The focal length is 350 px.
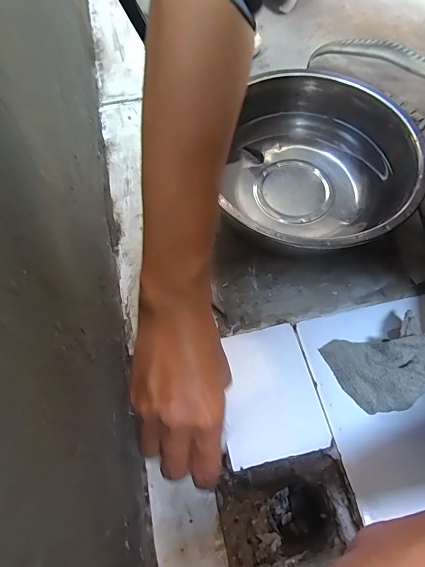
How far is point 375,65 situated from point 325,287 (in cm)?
27.2

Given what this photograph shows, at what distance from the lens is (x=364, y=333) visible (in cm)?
35.3

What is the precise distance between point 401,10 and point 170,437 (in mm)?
746

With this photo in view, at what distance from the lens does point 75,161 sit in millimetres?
344

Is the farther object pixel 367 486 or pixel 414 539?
pixel 367 486

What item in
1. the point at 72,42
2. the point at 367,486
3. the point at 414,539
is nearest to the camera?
the point at 414,539

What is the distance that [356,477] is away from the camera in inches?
11.77

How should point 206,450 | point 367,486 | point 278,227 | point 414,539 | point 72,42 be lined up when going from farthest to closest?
point 72,42, point 278,227, point 367,486, point 206,450, point 414,539

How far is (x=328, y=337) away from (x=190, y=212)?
0.202 meters

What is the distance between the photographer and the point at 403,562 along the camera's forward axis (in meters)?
0.160

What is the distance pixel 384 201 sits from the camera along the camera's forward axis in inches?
15.41

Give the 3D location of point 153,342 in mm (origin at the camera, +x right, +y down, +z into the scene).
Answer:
(-41, 41, 242)

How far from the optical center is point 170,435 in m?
0.232

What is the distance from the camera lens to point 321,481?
32.0cm

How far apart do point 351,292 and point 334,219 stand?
0.277ft

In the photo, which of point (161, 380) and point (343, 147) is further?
point (343, 147)

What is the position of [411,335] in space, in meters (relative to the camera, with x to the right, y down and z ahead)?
(0.180, 0.047, 0.316)

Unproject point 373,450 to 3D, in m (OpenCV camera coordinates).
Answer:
(0.141, 0.146, 0.307)

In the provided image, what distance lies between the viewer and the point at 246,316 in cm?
36.7

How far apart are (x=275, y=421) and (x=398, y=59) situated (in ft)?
1.400

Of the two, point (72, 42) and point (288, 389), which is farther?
point (72, 42)

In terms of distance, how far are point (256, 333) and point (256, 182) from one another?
0.592ft

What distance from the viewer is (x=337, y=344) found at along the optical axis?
0.340m
